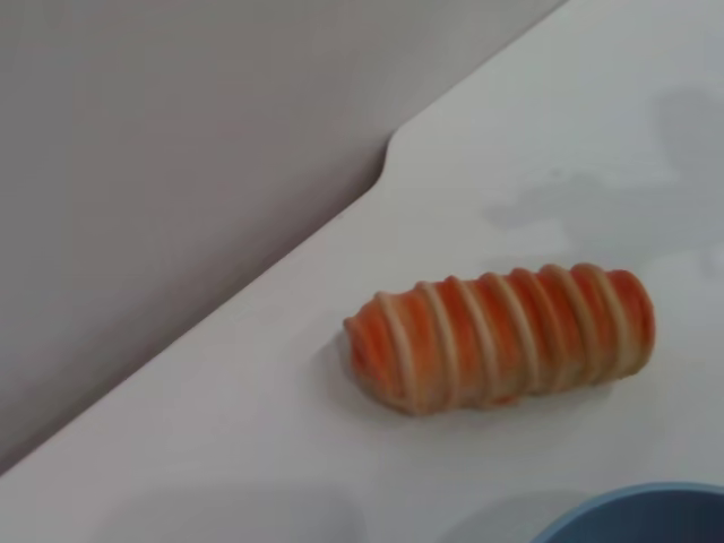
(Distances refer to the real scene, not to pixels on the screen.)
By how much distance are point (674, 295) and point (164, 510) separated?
0.899ft

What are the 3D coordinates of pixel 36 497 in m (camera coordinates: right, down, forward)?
(-0.134, 0.094, 0.293)

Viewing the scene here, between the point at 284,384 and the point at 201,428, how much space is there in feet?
0.139

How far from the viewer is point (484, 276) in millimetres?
331

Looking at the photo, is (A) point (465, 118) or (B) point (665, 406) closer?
(B) point (665, 406)

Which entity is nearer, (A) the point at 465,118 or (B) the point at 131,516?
(B) the point at 131,516

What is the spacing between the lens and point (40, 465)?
302mm

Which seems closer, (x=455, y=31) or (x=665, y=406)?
(x=665, y=406)

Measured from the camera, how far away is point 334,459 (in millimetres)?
305

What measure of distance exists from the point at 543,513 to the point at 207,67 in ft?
0.781

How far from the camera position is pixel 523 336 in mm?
303

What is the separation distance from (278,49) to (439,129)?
0.508ft

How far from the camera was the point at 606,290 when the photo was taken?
1.038ft

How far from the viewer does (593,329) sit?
305mm

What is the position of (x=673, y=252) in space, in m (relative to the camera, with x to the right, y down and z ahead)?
(0.177, -0.012, 0.386)

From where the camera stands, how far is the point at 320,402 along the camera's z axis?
1.059ft

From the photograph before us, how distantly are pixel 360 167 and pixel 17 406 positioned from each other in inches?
9.37

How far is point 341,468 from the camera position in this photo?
11.91 inches

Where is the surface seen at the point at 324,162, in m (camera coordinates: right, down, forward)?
(-0.018, -0.066, 0.406)

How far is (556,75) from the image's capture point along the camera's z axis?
0.491 m

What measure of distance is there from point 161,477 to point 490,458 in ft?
0.471
